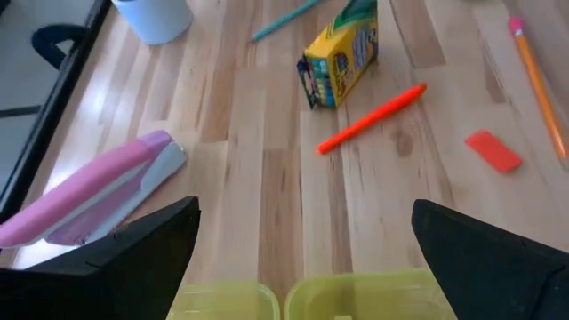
A scanner reads this picture one horizontal line at a time, beginning with the bottom line. Which of the pink stapler seen at (77, 212) or the red-orange marker seen at (402, 101) does it reach first?
=> the pink stapler
If the red eraser seen at (486, 145) were pushed directly toward the centre of the photo, which way would it move in the image, right or left?
=> left
Suppose the red eraser seen at (486, 145) and a cup placed at the exact middle of the image trade positions. Which way does the cup travel, left or right?
=> right
If the photo is rotated 180 degrees, on which side of the pink stapler seen at (77, 212) does the red-orange marker seen at (402, 101) appear, right or left?
=> left
After a quarter turn clockwise, is the teal pencil seen at (289, 14) below or above the pink stapler seen at (77, 212)?
=> below
